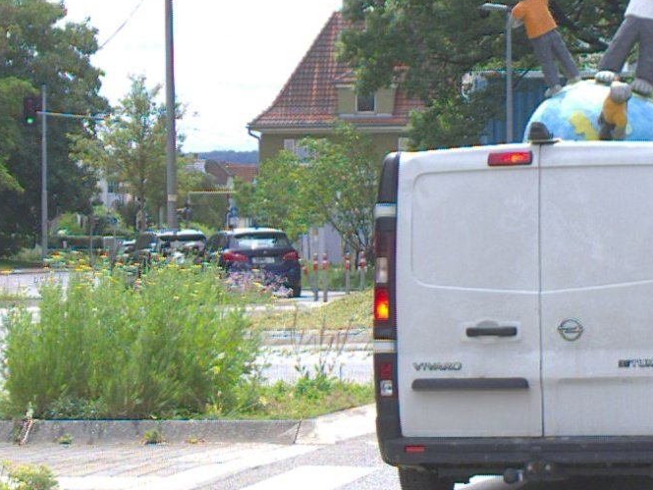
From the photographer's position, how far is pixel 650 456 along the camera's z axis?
16532mm

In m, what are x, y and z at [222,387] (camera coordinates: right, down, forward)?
(-0.75, 1.01, 24.08)

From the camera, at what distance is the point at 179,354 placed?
2395 cm

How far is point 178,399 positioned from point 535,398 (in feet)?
24.1

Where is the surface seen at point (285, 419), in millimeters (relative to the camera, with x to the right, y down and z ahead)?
(-287, 1205, 23309)

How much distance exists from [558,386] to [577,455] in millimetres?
355

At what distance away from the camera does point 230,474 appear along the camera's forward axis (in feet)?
65.1

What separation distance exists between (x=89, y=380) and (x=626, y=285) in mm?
7988

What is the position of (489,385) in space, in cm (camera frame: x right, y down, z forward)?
(81, 69, 1677)

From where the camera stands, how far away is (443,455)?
55.4 feet

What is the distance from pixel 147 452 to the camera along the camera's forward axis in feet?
73.2

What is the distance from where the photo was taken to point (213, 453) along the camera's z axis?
22.0m

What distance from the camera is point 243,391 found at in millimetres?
24038

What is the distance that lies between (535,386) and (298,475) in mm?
3533

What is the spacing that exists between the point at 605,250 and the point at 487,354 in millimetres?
788

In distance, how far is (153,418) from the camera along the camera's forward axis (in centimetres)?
2363

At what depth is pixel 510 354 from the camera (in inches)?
663
